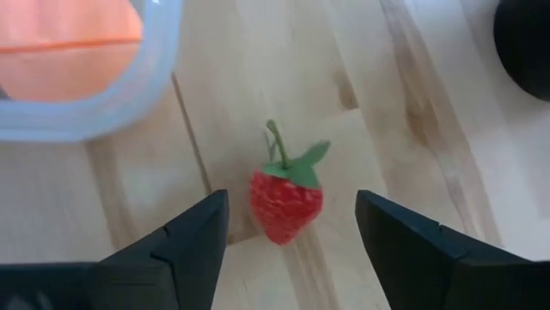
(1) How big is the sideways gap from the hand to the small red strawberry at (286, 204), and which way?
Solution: 0.006 m to the left
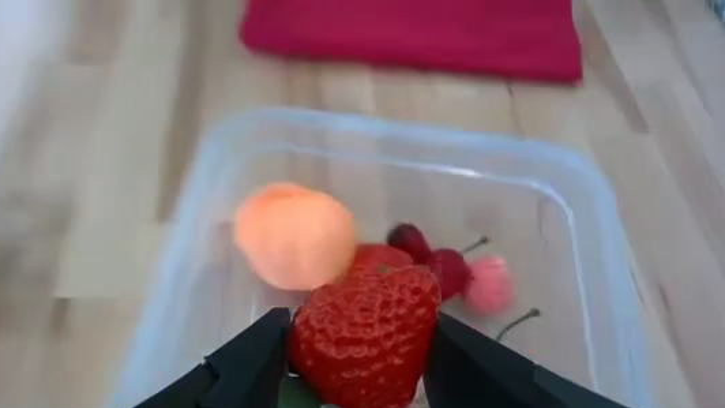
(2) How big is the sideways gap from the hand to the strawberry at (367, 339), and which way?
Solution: 0.001 m to the right
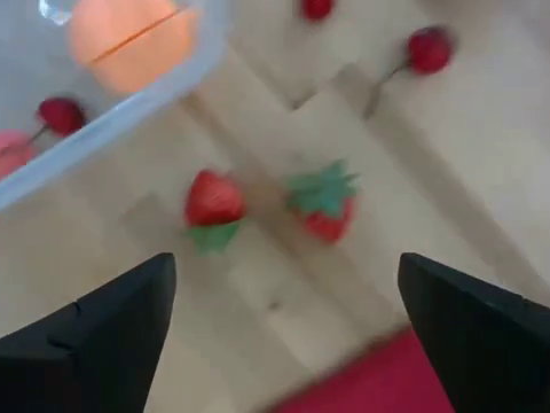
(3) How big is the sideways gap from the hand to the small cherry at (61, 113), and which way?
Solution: 0.118 m to the left
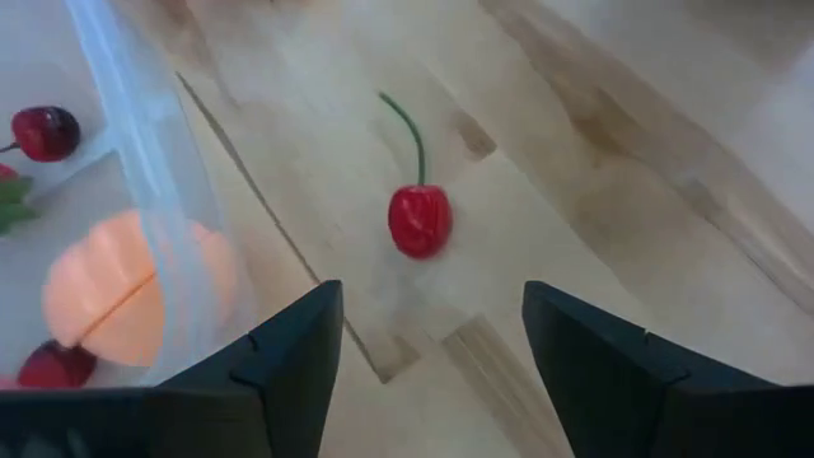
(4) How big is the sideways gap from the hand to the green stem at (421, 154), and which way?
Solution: 0.004 m to the left
